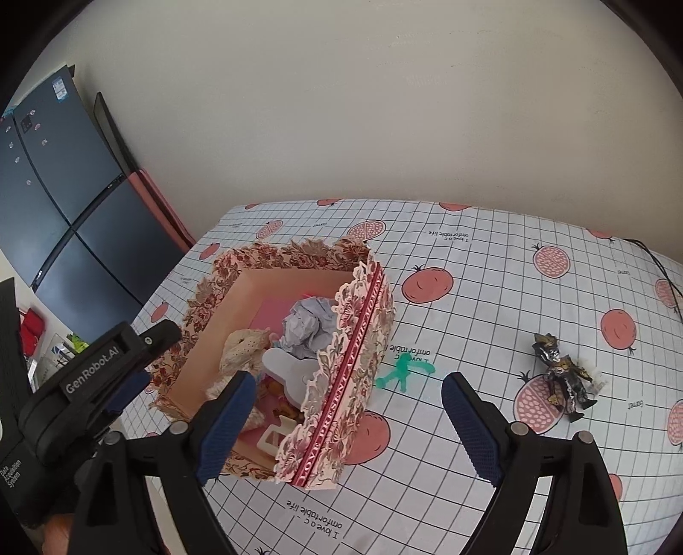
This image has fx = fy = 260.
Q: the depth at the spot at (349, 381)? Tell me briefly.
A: Roughly 8.7 inches.
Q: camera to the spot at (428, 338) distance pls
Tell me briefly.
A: Estimated at 11.8 inches.
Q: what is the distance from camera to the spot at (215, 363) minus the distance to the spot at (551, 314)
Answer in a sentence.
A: That's about 3.4 inches.
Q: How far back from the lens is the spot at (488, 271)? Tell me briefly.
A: Estimated at 12.9 inches.
